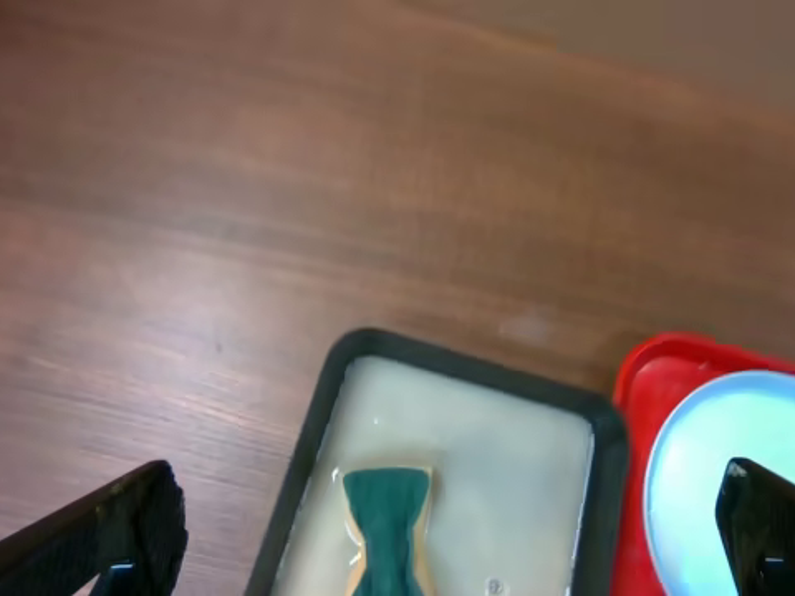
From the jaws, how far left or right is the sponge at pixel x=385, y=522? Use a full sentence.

In the left-right direction, the sponge at pixel x=385, y=522 is displaced from the claw by 3.6cm to the left.

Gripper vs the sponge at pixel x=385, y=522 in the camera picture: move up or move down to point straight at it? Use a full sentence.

To aim directly at the sponge at pixel x=385, y=522, the end effector must shift, in its own camera frame, down.

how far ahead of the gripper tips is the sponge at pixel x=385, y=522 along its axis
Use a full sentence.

Along the gripper's pointing direction, the sponge at pixel x=385, y=522 lies ahead of the fingertips by 14.3cm.

